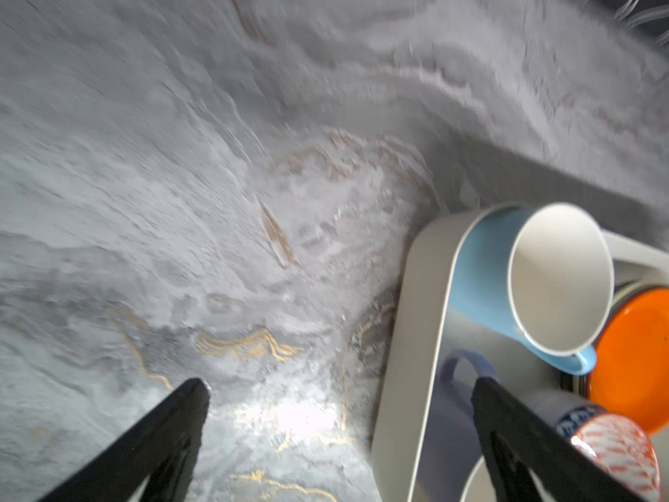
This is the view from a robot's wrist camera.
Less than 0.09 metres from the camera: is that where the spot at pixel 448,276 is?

No

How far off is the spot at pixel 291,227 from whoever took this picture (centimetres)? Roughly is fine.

23

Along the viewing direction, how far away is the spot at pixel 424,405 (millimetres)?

179

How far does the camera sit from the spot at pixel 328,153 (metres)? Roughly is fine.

0.23

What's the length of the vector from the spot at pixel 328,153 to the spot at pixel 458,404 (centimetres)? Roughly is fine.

21

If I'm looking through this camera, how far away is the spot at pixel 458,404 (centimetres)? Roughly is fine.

23

